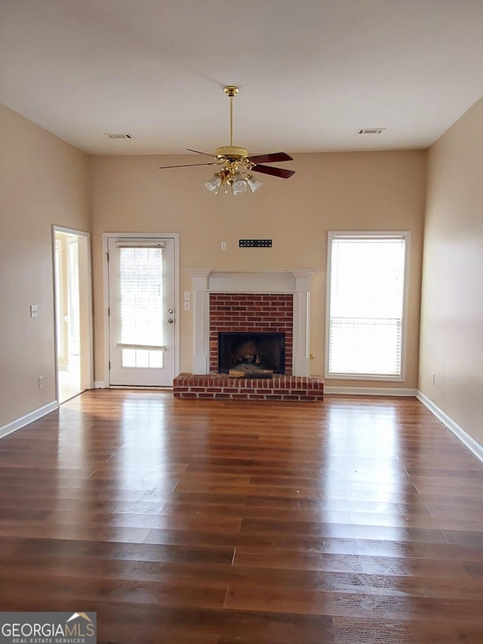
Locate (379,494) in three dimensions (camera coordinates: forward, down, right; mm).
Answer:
(3268, 1197, 954)

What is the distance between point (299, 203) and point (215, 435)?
3211 millimetres

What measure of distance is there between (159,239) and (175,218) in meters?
0.35

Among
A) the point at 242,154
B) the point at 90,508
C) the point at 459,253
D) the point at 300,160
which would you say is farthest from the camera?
the point at 300,160

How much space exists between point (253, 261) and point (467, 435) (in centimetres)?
325

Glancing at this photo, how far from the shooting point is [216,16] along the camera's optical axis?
2859 mm

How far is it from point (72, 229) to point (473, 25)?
460cm

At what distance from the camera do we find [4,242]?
444 cm

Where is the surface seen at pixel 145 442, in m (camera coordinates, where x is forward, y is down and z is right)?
(4.31, 1.10, -0.88)

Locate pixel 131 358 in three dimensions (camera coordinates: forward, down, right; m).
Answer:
(6.47, 0.50, -1.51)

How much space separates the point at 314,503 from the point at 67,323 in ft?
19.2

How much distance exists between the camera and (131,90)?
4.02 m

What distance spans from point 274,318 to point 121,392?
2.24 metres

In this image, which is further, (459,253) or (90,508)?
(459,253)

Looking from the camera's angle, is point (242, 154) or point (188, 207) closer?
point (242, 154)

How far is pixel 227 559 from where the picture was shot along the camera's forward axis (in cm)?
250

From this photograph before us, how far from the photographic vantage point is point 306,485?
3.40 metres

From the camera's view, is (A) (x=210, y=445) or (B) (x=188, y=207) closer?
(A) (x=210, y=445)

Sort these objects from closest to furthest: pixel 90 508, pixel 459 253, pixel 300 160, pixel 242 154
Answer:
pixel 90 508 → pixel 242 154 → pixel 459 253 → pixel 300 160

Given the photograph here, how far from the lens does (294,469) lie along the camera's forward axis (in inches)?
145

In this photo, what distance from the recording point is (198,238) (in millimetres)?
6250

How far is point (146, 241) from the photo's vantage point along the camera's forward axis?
6297mm

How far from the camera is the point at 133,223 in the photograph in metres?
6.30
